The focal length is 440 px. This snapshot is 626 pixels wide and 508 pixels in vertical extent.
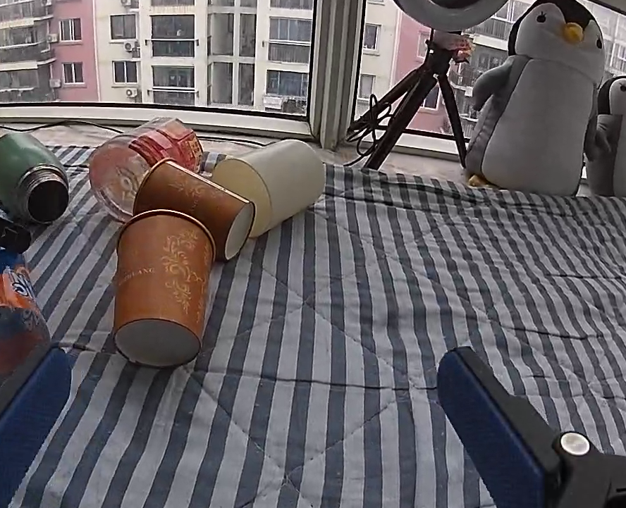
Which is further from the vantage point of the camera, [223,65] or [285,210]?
[223,65]

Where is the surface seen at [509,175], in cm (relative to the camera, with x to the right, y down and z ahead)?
(27.6, -10.3, 55.7)

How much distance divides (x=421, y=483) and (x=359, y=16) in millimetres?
568

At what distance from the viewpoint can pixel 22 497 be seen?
0.165 meters

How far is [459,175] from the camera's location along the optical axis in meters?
0.606

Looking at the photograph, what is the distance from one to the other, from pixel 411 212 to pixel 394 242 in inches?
2.63

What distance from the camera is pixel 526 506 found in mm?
68

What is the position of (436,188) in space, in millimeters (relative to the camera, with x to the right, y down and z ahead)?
(150, -76, 508)

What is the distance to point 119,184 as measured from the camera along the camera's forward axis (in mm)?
377

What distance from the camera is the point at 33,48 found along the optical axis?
614 millimetres

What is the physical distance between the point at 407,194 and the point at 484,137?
18.4 centimetres

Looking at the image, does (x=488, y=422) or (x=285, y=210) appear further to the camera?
(x=285, y=210)

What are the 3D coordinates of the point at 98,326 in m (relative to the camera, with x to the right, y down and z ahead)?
(-0.151, 0.054, 0.281)

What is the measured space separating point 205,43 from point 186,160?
1.056 ft

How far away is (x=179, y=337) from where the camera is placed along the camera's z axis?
24.4 centimetres

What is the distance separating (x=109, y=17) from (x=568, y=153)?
0.747m

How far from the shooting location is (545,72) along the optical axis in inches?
19.37

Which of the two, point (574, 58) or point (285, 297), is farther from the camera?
point (574, 58)

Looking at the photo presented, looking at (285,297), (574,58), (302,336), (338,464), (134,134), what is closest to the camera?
(338,464)

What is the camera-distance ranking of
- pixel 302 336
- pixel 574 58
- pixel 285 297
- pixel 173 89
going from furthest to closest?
1. pixel 173 89
2. pixel 574 58
3. pixel 285 297
4. pixel 302 336

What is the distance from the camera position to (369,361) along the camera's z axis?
0.290m

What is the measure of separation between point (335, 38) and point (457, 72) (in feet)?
0.627

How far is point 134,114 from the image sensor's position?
656 millimetres
